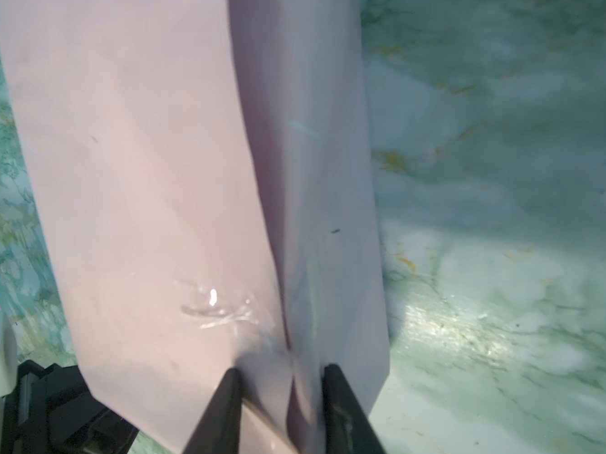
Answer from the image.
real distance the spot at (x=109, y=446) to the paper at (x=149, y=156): 22.2 cm
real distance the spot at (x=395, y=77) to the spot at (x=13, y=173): 41.0 cm
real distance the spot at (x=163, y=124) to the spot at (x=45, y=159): 7.3 cm
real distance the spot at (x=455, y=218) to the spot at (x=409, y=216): 1.7 cm
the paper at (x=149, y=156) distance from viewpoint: 7.4 cm
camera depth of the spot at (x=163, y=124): 6.8 cm
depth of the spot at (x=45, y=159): 10.5 cm
